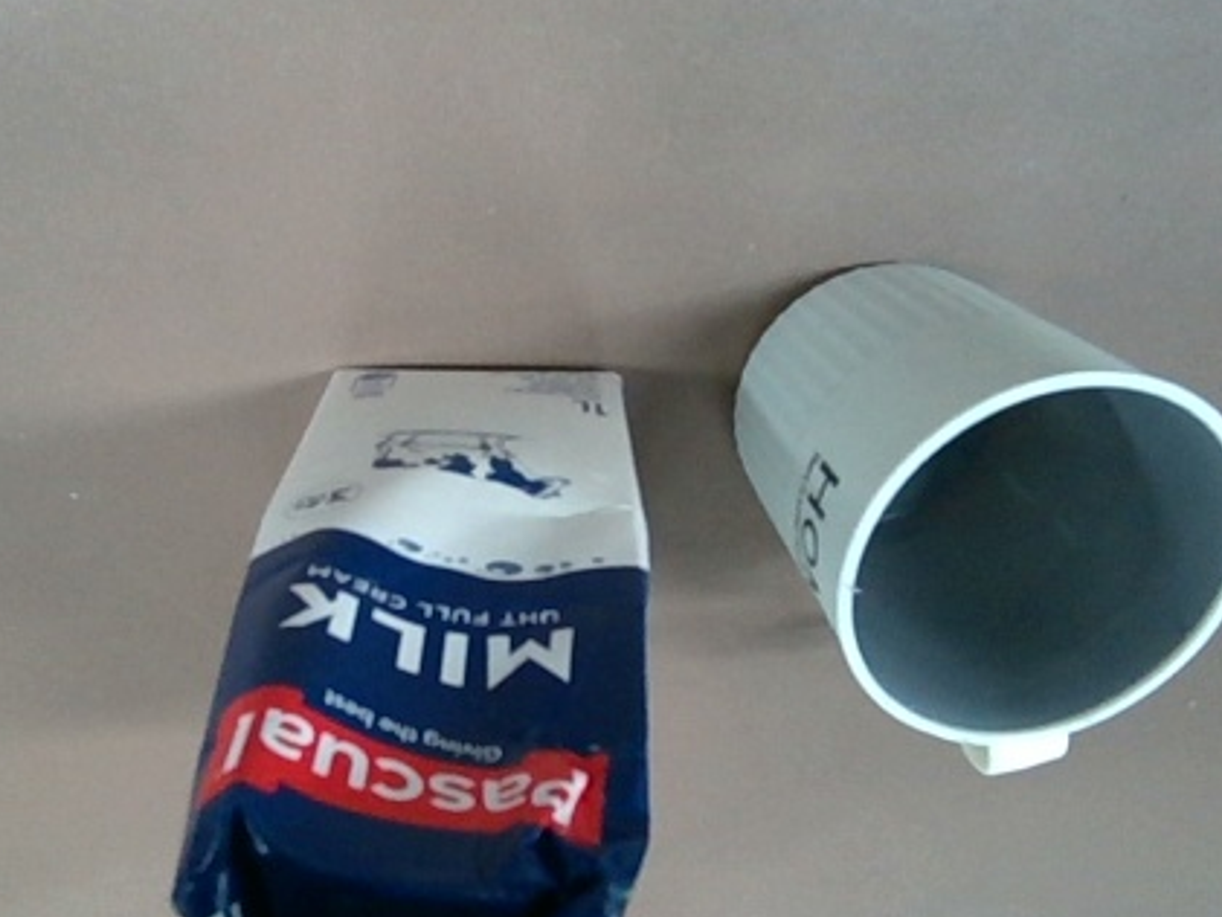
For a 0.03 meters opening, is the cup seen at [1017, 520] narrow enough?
no
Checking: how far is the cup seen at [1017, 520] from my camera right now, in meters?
0.268 meters
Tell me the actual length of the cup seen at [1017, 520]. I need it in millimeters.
116 millimeters
